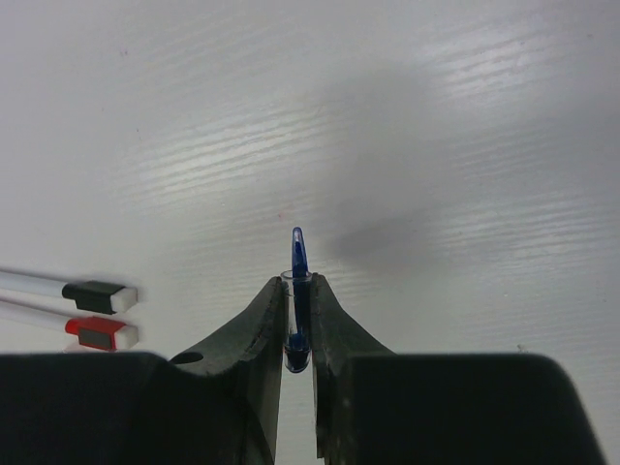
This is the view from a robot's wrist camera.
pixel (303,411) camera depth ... 21.1 cm.
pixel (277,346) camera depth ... 11.0 cm.
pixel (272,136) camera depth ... 16.6 cm.
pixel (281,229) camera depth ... 17.9 cm.
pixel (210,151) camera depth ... 17.5 cm.
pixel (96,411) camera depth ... 3.2 cm.
